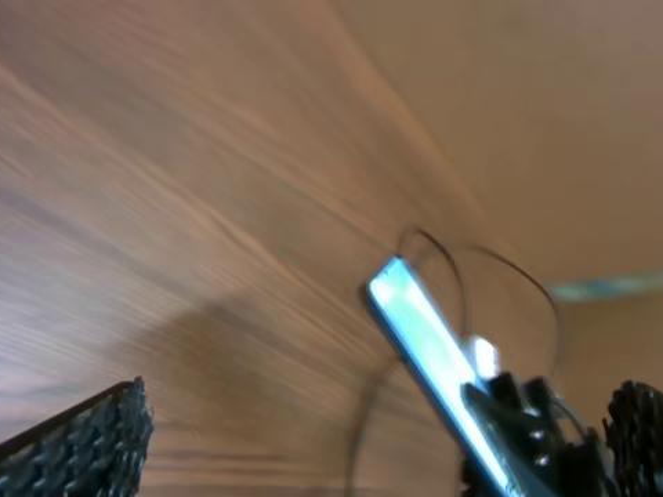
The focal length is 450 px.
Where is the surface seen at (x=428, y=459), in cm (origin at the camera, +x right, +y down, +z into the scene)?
(12.1, 26.0, 54.4)

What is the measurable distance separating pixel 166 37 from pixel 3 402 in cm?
29.1

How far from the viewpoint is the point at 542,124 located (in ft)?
2.27

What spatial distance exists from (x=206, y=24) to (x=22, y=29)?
0.16 m

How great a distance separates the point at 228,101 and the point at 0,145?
18.8cm

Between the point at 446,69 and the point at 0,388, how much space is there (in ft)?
2.04

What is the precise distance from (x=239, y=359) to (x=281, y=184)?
0.17 meters

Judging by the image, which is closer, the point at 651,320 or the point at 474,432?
the point at 474,432

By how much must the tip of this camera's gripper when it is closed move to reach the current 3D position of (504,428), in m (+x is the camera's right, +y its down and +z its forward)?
(0.098, 0.076, 0.169)

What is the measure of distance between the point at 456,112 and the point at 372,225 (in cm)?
28.4

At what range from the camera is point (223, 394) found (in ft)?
1.17

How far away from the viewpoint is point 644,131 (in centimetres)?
65.9

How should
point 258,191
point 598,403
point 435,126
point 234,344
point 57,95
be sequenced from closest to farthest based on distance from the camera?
point 57,95
point 234,344
point 258,191
point 435,126
point 598,403

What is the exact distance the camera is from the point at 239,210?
40.4cm

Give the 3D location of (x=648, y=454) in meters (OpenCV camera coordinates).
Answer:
(0.053, 0.035, 0.071)

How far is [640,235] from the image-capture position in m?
0.86

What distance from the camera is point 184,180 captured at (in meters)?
0.37

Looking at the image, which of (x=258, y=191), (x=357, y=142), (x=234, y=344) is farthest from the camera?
(x=357, y=142)

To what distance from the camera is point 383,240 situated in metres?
0.56

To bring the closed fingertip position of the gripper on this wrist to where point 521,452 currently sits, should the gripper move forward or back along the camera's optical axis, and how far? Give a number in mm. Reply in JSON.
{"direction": "forward", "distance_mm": 156}

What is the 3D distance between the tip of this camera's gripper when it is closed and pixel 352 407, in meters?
0.39

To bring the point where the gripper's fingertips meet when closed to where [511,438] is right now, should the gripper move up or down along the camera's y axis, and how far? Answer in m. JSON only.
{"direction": "down", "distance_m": 0.083}

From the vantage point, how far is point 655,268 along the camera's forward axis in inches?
36.88

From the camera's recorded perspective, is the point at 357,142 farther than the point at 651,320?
No

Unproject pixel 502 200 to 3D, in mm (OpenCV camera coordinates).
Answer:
(333, -93, 852)

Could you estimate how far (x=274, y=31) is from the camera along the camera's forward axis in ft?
1.60

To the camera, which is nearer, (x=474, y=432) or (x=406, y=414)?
(x=474, y=432)
